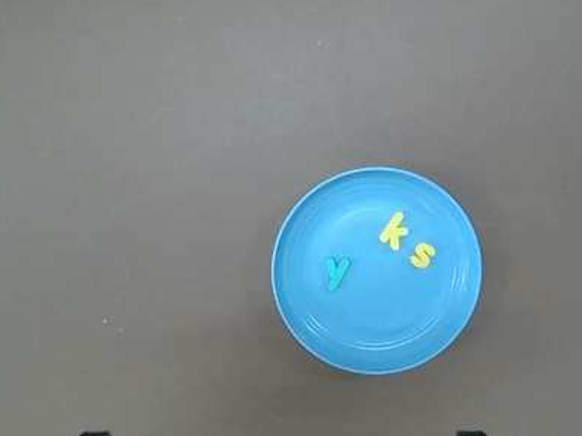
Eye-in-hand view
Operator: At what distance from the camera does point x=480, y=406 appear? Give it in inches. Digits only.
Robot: 22.5
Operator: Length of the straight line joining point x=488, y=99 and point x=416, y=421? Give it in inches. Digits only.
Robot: 12.8
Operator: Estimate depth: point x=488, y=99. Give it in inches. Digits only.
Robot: 21.5
